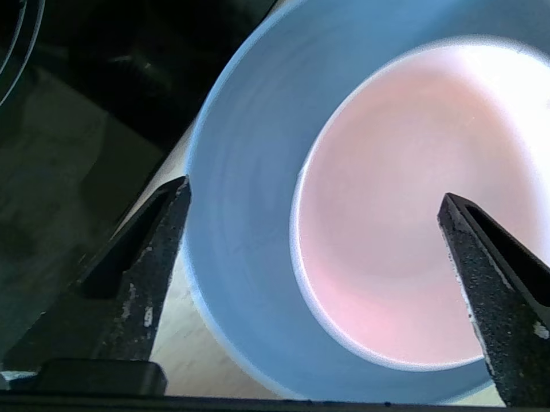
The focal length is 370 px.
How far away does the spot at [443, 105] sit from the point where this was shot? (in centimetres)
approx. 17 cm
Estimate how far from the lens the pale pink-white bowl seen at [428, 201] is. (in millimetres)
approx. 176 mm
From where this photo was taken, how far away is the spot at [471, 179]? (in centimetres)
approx. 18 cm
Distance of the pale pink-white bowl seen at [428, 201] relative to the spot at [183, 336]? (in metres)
approx. 0.13 m
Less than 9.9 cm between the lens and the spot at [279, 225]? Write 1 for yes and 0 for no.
0
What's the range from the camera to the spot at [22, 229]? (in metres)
approx. 0.15 m
